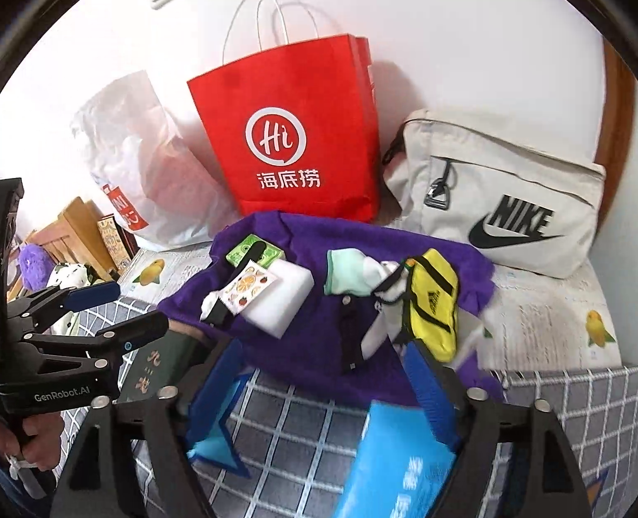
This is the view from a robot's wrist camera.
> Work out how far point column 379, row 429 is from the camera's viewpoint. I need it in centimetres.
14.7 centimetres or so.
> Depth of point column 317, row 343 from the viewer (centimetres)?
26.0 centimetres or so.
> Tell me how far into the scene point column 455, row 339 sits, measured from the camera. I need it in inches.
I'd say 8.0 inches.
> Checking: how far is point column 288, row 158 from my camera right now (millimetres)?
319 millimetres from the camera.
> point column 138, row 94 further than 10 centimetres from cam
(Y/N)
Y.
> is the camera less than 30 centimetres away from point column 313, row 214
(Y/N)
N.
